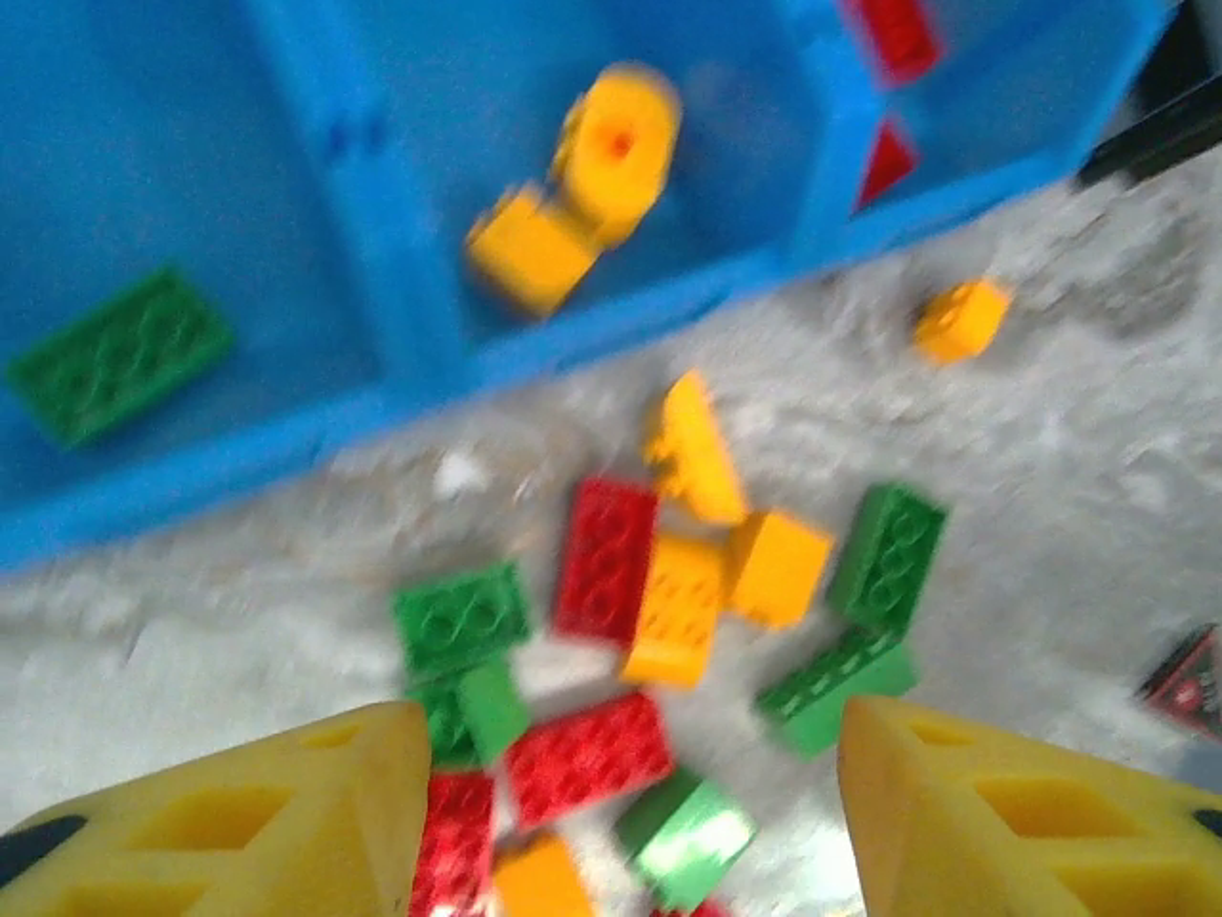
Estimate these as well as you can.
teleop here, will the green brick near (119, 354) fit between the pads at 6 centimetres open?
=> Yes.
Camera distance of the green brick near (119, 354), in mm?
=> 254 millimetres.
